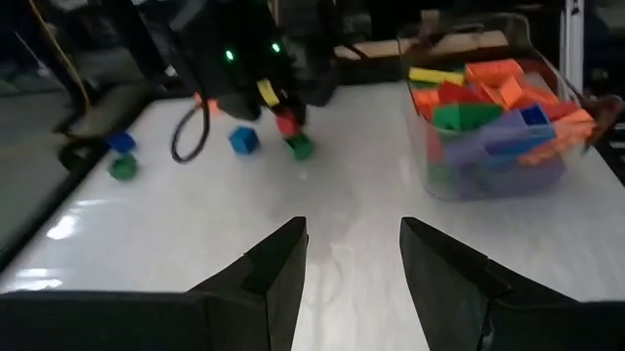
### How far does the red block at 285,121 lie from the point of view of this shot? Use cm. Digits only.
42.7

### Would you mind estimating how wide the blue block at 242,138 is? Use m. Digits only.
0.041

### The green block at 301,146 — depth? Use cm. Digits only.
44.2

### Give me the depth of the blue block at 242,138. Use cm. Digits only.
46.0

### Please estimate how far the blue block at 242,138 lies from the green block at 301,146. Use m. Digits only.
0.089

